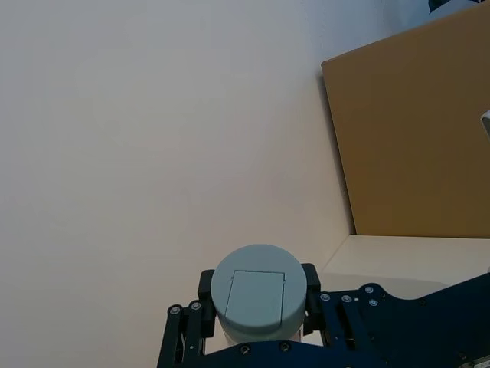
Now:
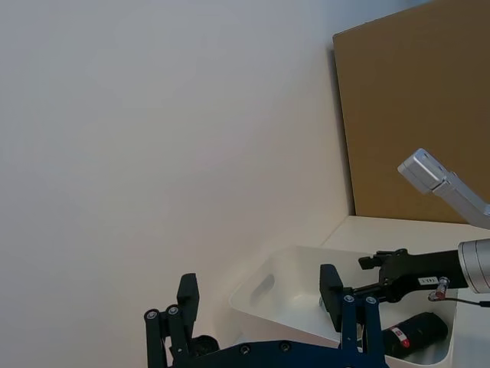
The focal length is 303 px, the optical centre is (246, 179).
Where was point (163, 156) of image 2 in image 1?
[165, 193]
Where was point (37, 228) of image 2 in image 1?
[45, 276]
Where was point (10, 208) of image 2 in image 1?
[19, 258]
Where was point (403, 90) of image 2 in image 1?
[393, 111]
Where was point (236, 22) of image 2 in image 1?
[229, 59]
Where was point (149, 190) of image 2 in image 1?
[153, 228]
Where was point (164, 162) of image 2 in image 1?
[166, 199]
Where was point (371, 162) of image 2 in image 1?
[368, 182]
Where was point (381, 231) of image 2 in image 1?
[383, 250]
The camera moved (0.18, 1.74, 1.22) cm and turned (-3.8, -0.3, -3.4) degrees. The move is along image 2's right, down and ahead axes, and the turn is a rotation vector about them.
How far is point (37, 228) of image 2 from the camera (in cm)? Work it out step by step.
Match in image 1: (45, 276)
Lens distortion: small
Corrected for the turn = (45, 276) rotated by (3.8, 0.3, 3.4) degrees = (46, 242)
Shift in y = 242 - 228 = 14 px
Pixels from centre = 242 - 179 = 63 px
Depth = (focal length * move down - pixels from centre * move ahead) / shift = (303 * 1.74 - 63 * 1.22) / 14 = (527.22 - 76.86) / 14 = 450.36 / 14 = 32.2 cm
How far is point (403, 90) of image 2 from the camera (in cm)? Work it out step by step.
Match in image 1: (393, 111)
Lens distortion: small
Corrected for the turn = (393, 111) rotated by (3.8, 0.3, 3.4) degrees = (402, 98)
Shift in y = 98 - 90 = 8 px, too small to triangulate
Estimated depth: about 75.6 cm
